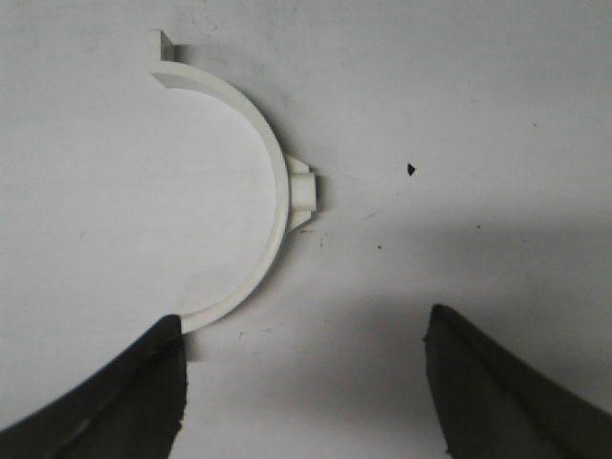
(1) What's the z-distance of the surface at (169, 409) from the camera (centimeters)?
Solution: 10.0 cm
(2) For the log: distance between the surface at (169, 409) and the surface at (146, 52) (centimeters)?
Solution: 19.1 cm
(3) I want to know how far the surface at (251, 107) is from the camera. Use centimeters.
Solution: 21.3 cm
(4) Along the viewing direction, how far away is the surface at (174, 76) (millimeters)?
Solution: 218 mm
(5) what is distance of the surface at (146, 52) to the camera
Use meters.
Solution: 0.237 m
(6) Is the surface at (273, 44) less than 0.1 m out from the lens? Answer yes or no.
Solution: no
